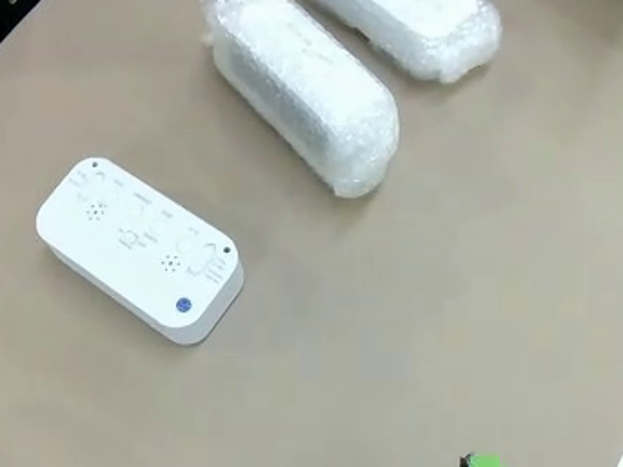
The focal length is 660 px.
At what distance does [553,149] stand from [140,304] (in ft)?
1.10

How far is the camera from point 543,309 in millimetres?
452

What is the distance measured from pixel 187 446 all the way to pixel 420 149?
274mm

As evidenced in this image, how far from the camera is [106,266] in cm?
40.1

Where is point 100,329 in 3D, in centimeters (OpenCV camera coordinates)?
(-14.5, 6.5, 43.3)

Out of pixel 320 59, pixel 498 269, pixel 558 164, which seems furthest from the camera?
pixel 558 164

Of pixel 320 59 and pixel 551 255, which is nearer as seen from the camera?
pixel 320 59

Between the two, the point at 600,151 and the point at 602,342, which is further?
the point at 600,151

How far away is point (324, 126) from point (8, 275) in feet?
0.82

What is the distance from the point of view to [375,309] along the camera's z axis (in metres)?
0.45

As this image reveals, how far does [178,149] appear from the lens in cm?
48.7

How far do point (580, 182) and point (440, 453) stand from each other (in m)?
0.24

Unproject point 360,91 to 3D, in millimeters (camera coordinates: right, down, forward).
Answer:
(33, -91, 419)

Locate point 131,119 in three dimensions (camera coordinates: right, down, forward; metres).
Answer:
(-0.138, -0.091, 0.497)

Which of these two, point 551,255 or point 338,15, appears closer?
point 551,255

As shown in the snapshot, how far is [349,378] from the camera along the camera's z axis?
1.406ft

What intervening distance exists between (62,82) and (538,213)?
1.284ft

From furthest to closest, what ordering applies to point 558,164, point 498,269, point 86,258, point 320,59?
point 558,164 > point 498,269 > point 320,59 > point 86,258

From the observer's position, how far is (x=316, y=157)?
1.434ft

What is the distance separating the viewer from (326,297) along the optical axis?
1.474 feet

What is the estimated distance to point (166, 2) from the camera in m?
0.54

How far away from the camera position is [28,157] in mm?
482

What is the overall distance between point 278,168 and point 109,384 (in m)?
0.20
